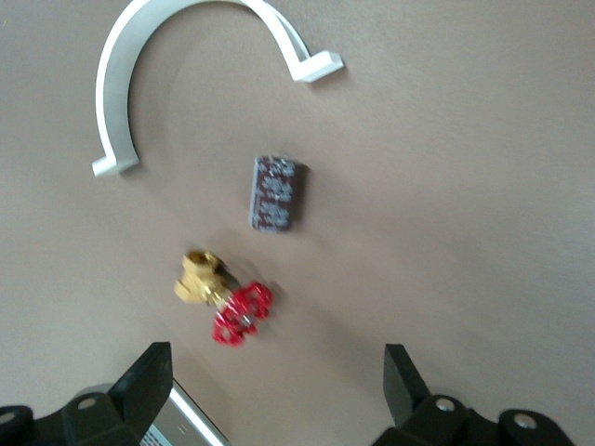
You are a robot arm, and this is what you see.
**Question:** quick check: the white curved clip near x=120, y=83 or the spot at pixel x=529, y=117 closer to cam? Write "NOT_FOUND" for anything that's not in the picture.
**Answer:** the spot at pixel x=529, y=117

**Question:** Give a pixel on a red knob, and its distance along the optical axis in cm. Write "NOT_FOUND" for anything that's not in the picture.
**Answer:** x=243, y=313, 24.3 centimeters

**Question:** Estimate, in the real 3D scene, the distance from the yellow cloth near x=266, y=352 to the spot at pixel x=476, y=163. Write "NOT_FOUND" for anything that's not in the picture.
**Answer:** NOT_FOUND

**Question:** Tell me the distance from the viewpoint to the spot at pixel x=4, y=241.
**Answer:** roughly 35.9 centimeters

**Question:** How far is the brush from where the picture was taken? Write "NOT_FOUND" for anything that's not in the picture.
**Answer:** NOT_FOUND

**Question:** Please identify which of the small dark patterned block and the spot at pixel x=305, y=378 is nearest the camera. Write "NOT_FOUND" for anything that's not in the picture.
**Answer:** the small dark patterned block

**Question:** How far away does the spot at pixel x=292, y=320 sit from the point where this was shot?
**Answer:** roughly 27.8 centimeters

